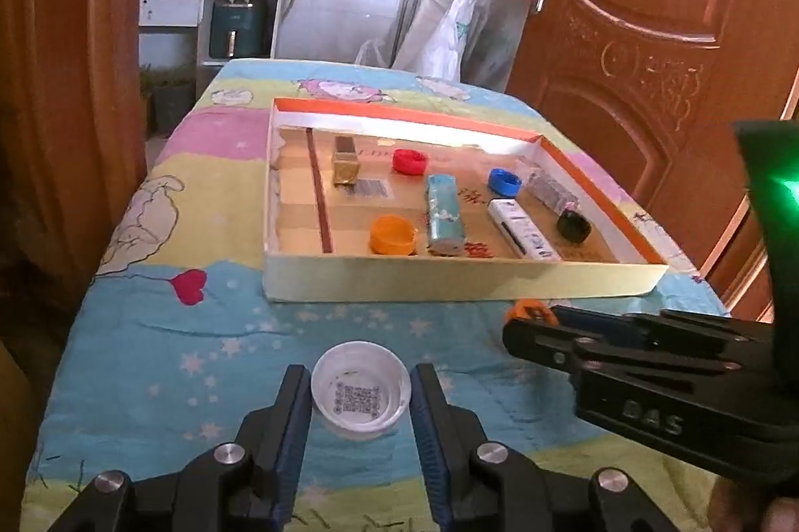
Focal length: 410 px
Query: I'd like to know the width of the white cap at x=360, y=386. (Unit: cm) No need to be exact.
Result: 3 cm.
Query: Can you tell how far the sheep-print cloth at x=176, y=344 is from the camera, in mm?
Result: 175 mm.
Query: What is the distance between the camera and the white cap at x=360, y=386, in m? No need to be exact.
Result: 0.12 m.
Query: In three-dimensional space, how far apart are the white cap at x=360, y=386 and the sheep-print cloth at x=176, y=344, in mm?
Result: 102 mm.
